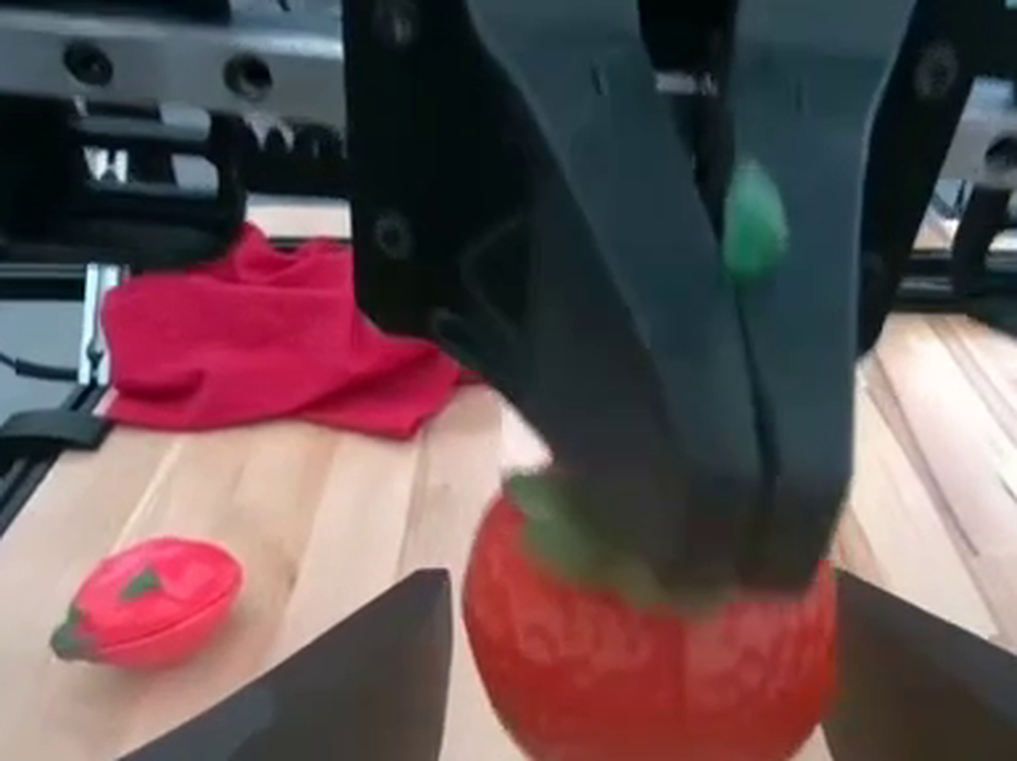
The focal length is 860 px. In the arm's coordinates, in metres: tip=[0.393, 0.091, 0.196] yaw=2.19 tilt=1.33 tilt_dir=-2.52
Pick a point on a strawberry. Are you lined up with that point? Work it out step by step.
Strawberry: pixel (643, 661)
Going straight down, the gripper lands at: (641, 594)
Gap right in the image ~ -0.002 m
Gap up in the image ~ -0.023 m
Image right, in the arm's axes = (cos(yaw), sin(yaw)) = (cos(2.19), sin(2.19)) = (-0.580, 0.814)
Image up, in the arm's axes = (-sin(yaw), cos(yaw)) = (-0.814, -0.580)
Move = gap right * image right + gap up * image up = -0.002 * (-0.580, 0.814) + (-0.023) * (-0.814, -0.580) = (0.020, 0.012) m
Target = tip + move = (0.393, 0.091) + (0.020, 0.012) = (0.413, 0.103) m
Length of the move = sqrt(0.020**2 + 0.012**2) = 0.023 m
Lined up (within 0.02 m)? 0.023 >= 0.02, so no
